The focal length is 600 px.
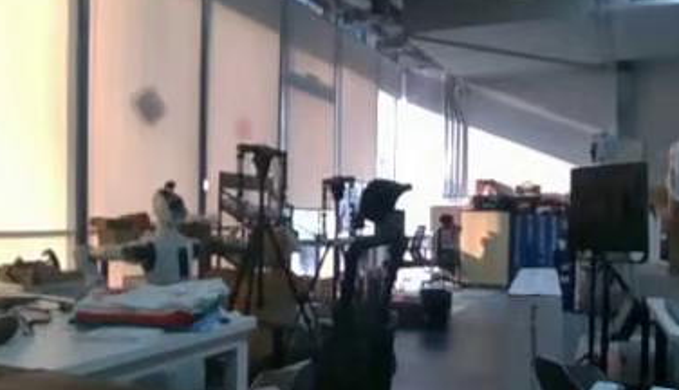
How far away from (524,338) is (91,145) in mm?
4140

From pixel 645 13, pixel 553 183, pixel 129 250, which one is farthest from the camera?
pixel 553 183

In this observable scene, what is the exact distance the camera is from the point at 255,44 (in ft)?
20.84

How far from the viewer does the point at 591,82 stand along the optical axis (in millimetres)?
7469

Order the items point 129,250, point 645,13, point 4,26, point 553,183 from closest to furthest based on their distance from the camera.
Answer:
point 129,250
point 4,26
point 645,13
point 553,183

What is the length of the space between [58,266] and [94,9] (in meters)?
2.01

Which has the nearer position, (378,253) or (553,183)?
(378,253)

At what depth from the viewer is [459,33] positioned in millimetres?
7105

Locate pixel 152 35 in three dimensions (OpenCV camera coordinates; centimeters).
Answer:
(-152.8, -131.2, 518.3)

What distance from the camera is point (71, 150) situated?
450.9 centimetres

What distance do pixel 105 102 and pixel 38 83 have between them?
1.728ft

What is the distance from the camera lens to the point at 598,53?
7294mm

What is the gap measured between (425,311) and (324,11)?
4007 millimetres

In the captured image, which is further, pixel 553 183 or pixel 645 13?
pixel 553 183

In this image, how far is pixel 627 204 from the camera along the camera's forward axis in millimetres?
2021

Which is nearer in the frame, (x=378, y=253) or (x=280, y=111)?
(x=378, y=253)

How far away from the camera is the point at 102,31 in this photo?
15.570ft

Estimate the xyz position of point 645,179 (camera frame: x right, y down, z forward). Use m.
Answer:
(1.067, -0.055, 1.980)

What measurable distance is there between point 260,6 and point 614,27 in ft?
12.81

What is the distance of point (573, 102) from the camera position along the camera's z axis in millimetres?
7546

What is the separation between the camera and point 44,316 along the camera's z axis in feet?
4.81

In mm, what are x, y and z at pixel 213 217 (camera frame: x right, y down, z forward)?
(-1131, 216, 5590)

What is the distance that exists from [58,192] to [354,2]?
445.4 centimetres
